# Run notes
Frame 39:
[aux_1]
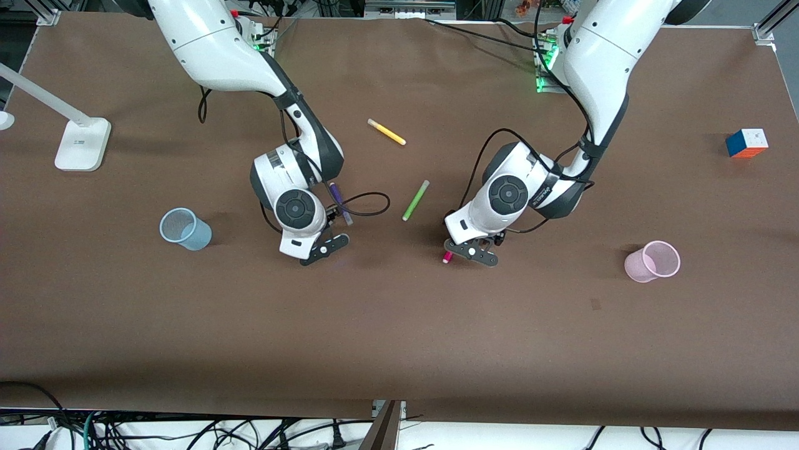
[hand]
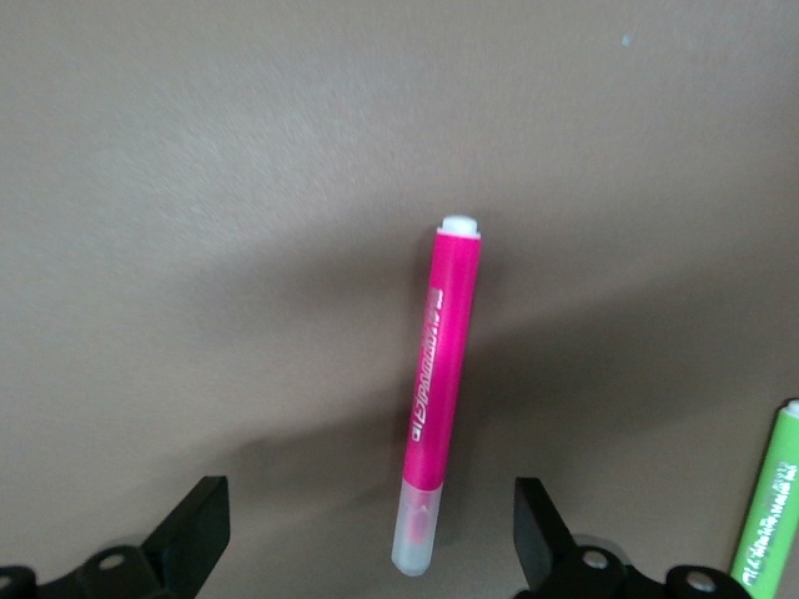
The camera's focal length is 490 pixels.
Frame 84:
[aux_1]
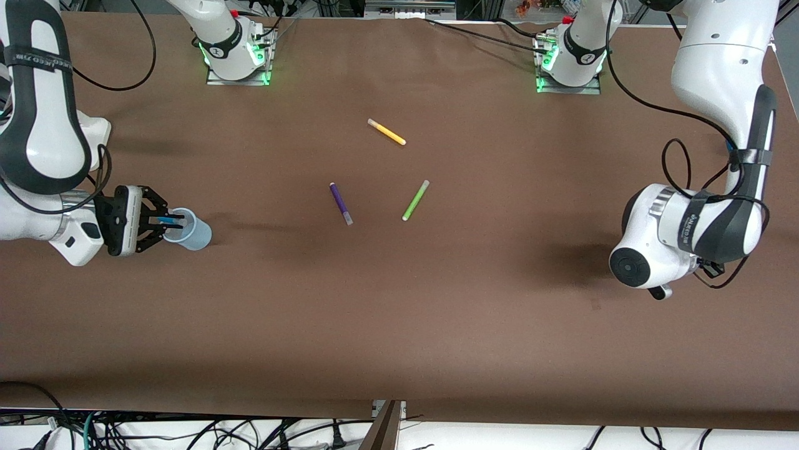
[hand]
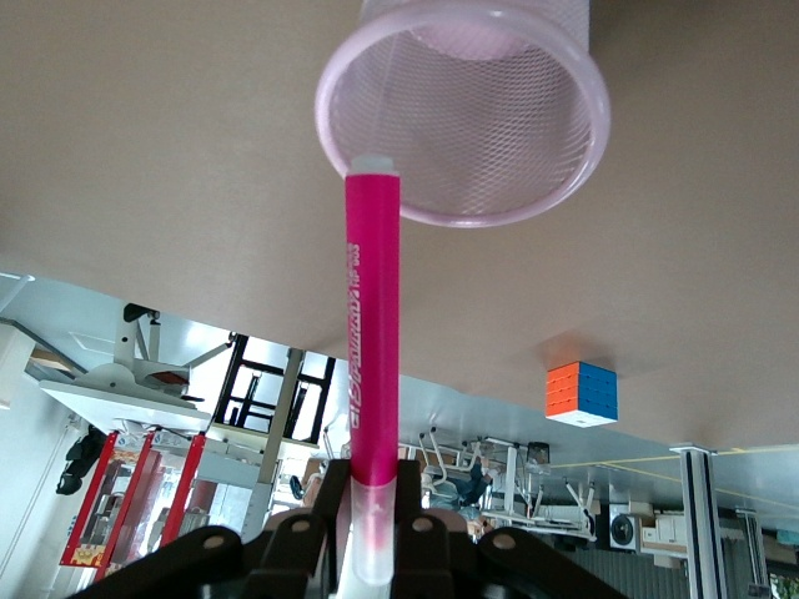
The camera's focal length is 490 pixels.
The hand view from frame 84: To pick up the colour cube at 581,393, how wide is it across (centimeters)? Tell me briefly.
The colour cube at 581,393 has a width of 8.2 centimeters.
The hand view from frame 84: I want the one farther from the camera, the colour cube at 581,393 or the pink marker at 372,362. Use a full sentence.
Measured from the camera, the farther of the colour cube at 581,393 and the pink marker at 372,362 is the colour cube.
